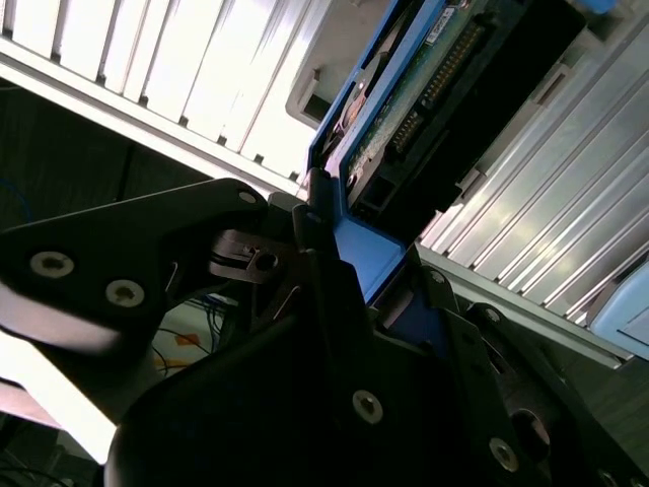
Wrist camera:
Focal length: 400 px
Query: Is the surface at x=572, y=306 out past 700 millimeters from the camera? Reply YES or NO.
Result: NO
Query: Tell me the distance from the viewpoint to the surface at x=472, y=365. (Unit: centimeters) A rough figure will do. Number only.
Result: 9
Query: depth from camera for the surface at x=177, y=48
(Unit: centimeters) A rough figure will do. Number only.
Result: 35
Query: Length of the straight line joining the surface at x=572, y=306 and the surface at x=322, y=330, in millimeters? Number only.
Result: 544
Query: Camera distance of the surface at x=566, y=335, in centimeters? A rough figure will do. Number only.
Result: 53
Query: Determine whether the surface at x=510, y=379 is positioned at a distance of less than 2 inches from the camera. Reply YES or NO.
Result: NO
